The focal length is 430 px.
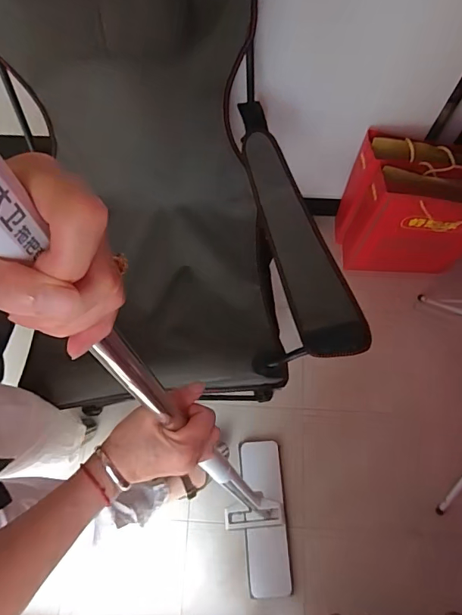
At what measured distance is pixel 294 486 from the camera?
1.155 m

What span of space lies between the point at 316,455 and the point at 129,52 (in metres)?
1.053

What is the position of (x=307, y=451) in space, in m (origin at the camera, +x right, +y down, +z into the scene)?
(0.210, 0.391, 1.186)

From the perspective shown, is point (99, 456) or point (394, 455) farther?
point (394, 455)

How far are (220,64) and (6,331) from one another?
2.235ft

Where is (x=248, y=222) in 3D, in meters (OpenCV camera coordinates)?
(0.043, -0.208, 1.038)

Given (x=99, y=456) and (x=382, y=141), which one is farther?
(x=382, y=141)

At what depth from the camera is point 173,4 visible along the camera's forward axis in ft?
2.293

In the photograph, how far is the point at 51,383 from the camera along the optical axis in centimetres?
86.8

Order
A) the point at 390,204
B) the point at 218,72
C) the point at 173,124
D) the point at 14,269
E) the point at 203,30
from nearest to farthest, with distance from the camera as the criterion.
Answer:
the point at 14,269, the point at 203,30, the point at 218,72, the point at 173,124, the point at 390,204

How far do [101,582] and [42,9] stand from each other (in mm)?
1230

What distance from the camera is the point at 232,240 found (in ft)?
3.438

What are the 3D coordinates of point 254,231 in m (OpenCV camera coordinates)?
(0.058, -0.184, 1.032)

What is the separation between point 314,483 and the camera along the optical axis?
45.75 inches

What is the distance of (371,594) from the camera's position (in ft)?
3.464

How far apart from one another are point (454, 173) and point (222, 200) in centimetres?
53.9

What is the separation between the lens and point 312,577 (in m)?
1.085

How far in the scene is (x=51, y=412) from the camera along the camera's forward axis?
0.817 meters

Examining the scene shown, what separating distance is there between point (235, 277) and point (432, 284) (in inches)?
27.52

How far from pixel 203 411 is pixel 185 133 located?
0.704 meters

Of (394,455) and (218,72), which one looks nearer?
(218,72)

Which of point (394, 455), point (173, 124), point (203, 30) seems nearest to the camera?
point (203, 30)

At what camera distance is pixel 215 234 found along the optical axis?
1.053 meters
